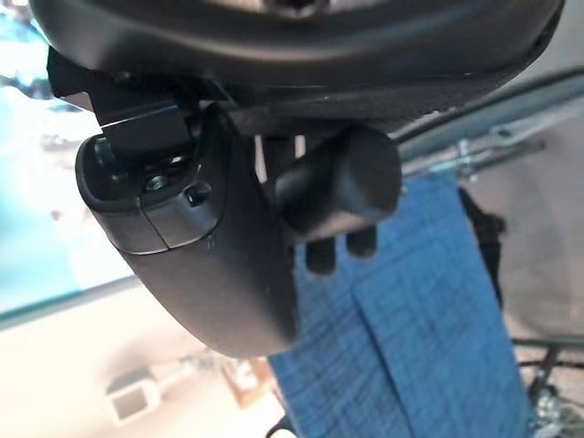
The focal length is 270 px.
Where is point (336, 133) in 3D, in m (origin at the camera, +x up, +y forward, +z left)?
(0.027, 0.078, -0.013)

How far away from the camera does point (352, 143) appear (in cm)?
7.2

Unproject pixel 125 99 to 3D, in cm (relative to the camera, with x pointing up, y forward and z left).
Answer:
(2.2, 4.8, 2.8)

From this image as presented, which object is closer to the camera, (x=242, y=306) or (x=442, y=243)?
(x=242, y=306)

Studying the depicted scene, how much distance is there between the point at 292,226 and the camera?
0.09m

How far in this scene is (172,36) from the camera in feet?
0.12

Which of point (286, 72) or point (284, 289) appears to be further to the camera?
point (284, 289)

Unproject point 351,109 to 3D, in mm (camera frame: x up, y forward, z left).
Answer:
(25, 59, -13)

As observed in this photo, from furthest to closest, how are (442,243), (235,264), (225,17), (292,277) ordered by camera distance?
(442,243) > (292,277) > (235,264) > (225,17)

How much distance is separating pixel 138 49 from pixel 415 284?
0.969 ft

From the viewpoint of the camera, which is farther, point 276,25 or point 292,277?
point 292,277

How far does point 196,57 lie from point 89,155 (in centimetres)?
3.1

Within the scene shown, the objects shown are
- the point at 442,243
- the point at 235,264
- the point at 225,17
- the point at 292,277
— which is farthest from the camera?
the point at 442,243

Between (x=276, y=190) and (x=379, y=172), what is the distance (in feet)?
0.11

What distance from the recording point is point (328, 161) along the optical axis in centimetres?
7.4

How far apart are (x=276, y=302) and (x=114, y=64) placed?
0.06m

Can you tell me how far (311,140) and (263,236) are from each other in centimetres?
4.5

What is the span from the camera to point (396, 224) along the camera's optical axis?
29.8 cm

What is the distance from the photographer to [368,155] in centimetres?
7.2

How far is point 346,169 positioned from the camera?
0.232ft

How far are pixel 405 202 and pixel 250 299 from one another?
0.949 ft

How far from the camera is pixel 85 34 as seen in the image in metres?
0.04

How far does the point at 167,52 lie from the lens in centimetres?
4.0
